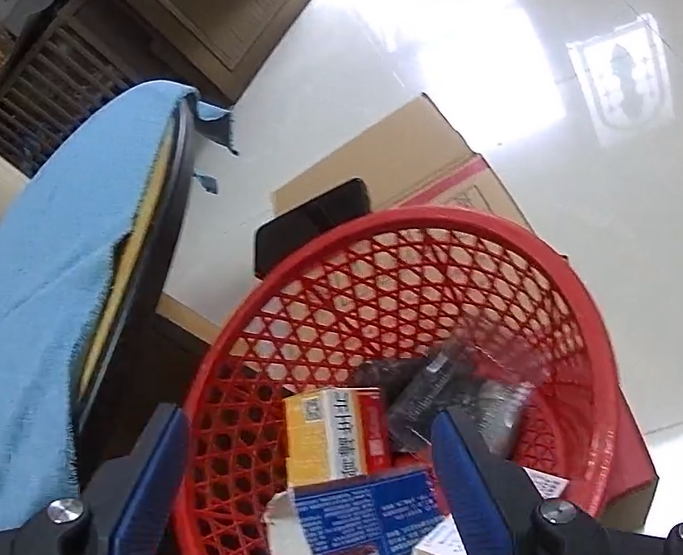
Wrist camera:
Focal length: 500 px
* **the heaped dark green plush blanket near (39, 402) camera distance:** No heaped dark green plush blanket visible.
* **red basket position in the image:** (459, 230)
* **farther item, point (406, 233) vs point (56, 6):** Point (56, 6).
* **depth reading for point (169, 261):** 13.8 inches.
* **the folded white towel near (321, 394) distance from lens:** Folded white towel not found.
